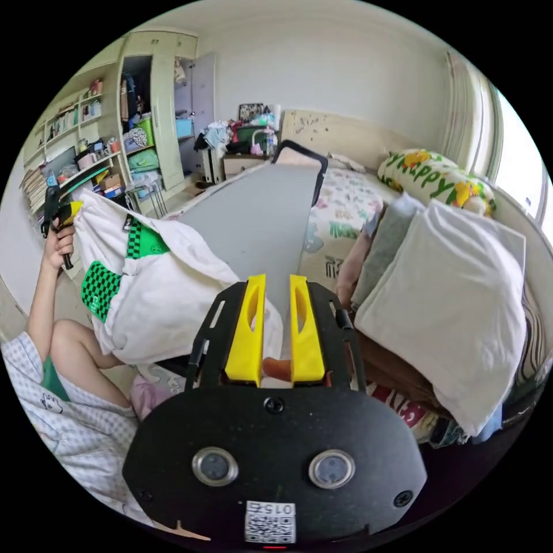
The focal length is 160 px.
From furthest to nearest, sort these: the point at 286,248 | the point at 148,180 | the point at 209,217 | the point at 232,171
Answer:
the point at 232,171 > the point at 148,180 > the point at 209,217 > the point at 286,248

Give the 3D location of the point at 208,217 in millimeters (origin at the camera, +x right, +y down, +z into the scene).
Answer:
(-225, -201, 475)

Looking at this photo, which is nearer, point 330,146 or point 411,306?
point 411,306

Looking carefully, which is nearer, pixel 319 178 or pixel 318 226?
pixel 318 226

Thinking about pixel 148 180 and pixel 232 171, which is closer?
pixel 148 180

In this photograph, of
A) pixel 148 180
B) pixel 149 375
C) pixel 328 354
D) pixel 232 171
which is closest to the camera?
pixel 328 354

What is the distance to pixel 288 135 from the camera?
153.9 cm

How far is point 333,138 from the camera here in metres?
1.419

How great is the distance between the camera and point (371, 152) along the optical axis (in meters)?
1.370

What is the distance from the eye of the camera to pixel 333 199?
697 mm

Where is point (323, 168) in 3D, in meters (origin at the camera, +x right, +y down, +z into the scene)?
(0.418, -1.017, 1.250)

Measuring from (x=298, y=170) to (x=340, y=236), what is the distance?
0.948 metres

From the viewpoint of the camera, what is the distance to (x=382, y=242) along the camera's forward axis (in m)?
0.229

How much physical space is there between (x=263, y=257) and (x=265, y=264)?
0.025 metres

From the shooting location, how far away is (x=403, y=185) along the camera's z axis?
98.2cm

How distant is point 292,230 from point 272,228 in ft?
0.184

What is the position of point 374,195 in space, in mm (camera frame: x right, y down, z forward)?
(615, -532, 840)

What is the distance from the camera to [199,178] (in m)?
2.195

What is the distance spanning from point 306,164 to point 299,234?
1304 millimetres

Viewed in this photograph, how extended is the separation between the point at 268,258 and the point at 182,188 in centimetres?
262.7

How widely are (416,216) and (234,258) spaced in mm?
359

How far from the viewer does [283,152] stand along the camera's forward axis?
125.0 cm

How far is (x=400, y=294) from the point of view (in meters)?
0.167
